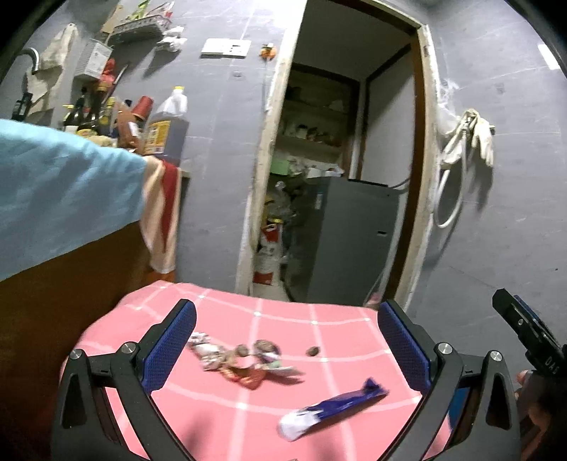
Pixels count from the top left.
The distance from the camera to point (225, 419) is 15.0 centimetres.
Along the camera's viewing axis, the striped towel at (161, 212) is 43.7 centimetres out.
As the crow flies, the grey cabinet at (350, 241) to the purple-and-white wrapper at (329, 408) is 107.3 centimetres.
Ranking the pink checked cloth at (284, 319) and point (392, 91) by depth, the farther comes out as point (392, 91).
